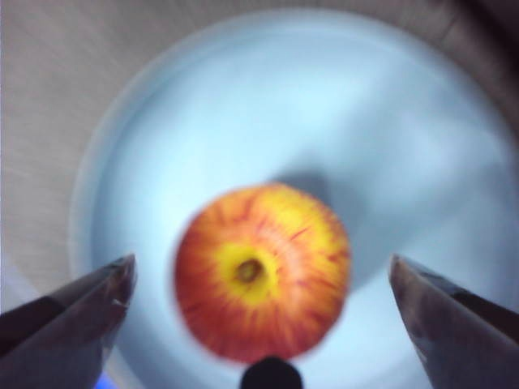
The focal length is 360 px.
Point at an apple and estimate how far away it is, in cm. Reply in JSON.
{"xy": [262, 275], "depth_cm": 12.3}
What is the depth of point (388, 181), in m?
0.174
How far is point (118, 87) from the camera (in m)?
0.186
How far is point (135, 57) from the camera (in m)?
0.184
